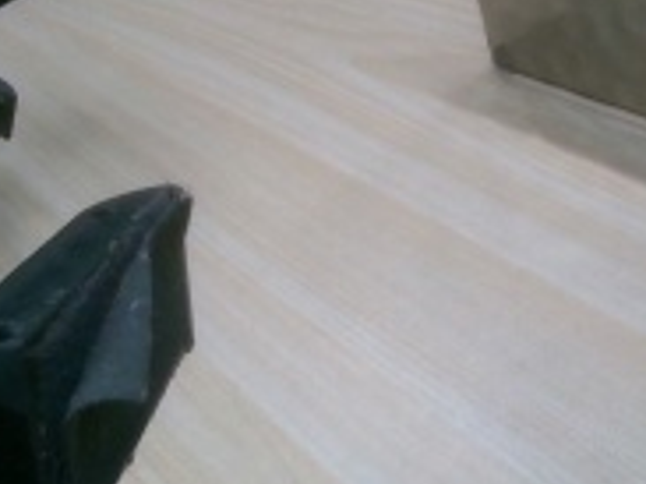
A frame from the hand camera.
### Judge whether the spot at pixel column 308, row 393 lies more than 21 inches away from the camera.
No

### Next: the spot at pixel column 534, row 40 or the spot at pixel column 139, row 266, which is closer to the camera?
spot at pixel column 139, row 266

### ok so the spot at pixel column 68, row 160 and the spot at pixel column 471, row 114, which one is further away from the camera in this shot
spot at pixel column 68, row 160

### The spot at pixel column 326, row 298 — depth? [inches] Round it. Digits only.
10

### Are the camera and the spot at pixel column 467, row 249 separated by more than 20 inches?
No

